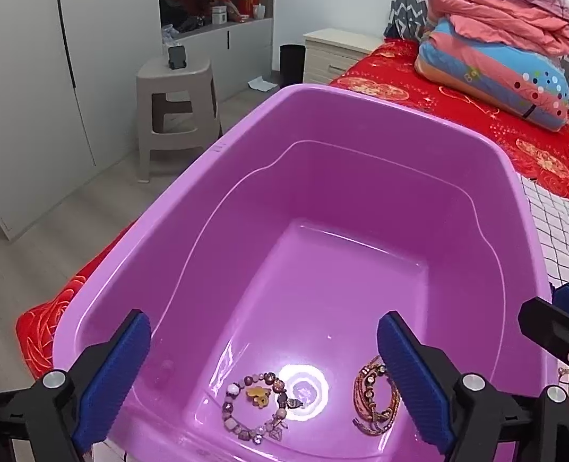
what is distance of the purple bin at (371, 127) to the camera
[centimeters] 33.7
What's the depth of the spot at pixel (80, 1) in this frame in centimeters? 82.0
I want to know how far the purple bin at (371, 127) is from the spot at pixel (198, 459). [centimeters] 33.7
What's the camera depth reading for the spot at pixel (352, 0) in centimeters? 165.3
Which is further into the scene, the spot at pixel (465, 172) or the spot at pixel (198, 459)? spot at pixel (465, 172)
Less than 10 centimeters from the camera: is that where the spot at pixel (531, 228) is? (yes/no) no
